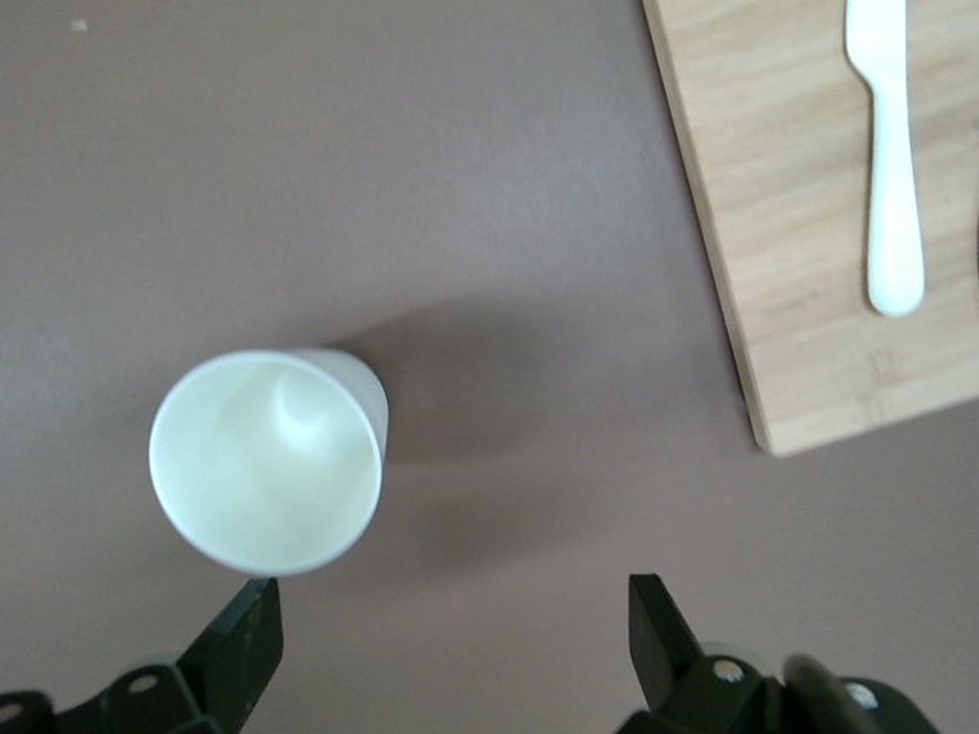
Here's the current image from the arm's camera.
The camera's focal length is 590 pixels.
Give the lateral move that would center the gripper on the wooden cutting board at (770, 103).
=> 12.5cm right.
What lateral and vertical jog brings the TCP onto the line toward the cup?
=> 8.8cm left and 1.7cm up.
What's the camera depth reading for the cup?
=> 26.2cm.
The wooden cutting board relative to the end effector axis, up/down, as seen from the wrist camera?
=> 15.8cm up.
remaining end effector advance to the wooden cutting board?
=> 9.3cm.
